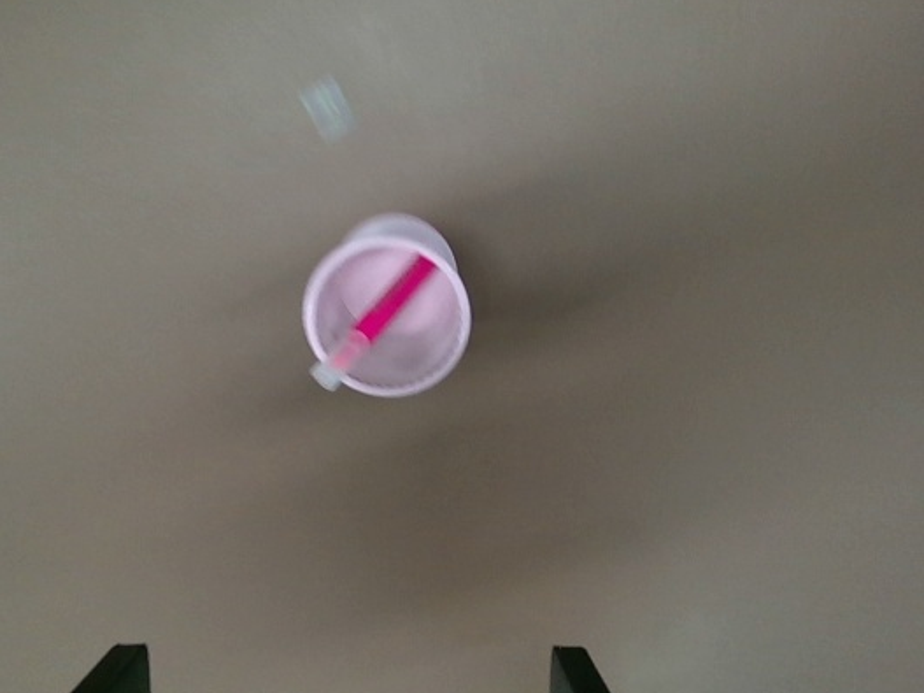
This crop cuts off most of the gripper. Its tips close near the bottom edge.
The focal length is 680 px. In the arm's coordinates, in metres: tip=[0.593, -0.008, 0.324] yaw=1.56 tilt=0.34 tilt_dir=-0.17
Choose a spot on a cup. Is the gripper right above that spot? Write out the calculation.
Cup: pixel (430, 346)
Where the gripper would land: (404, 312)
Offset right in the image: about 0.016 m
Offset up in the image: about -0.019 m
Image right, in the arm's axes = (cos(yaw), sin(yaw)) = (cos(1.56), sin(1.56)) = (0.011, 1.000)
Image up, in the arm's axes = (-sin(yaw), cos(yaw)) = (-1.000, 0.011)
Move = offset right * image right + offset up * image up = 0.016 * (0.011, 1.000) + (-0.019) * (-1.000, 0.011) = (0.019, 0.016) m
Target = tip + move = (0.593, -0.008) + (0.019, 0.016) = (0.612, 0.008) m
Length of the move = sqrt(0.019^2 + 0.016^2) = 0.025 m
Lined up (within 0.02 m)? 0.025 >= 0.02, so no
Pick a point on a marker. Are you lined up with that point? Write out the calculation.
Marker: pixel (388, 307)
Where the gripper would land: (404, 312)
Offset right in the image: about -0.008 m
Offset up in the image: about 0.010 m
Image right, in the arm's axes = (cos(yaw), sin(yaw)) = (cos(1.56), sin(1.56)) = (0.011, 1.000)
Image up, in the arm's axes = (-sin(yaw), cos(yaw)) = (-1.000, 0.011)
Move = offset right * image right + offset up * image up = -0.008 * (0.011, 1.000) + 0.010 * (-1.000, 0.011) = (-0.010, -0.008) m
Target = tip + move = (0.593, -0.008) + (-0.010, -0.008) = (0.583, -0.016) m
Length of the move = sqrt((-0.010)^2 + (-0.008)^2) = 0.013 m
Lined up (within 0.02 m)? 0.013 < 0.02, so yes
